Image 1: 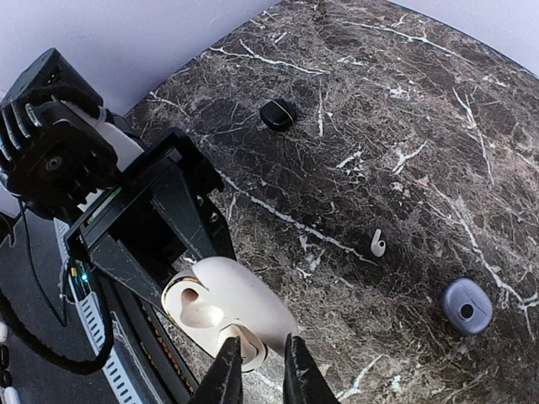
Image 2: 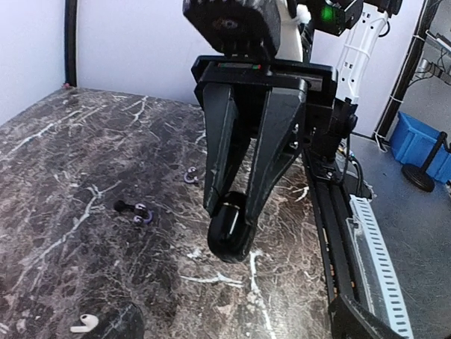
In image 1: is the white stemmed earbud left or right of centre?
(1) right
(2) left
1
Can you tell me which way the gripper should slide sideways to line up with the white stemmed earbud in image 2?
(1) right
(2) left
2
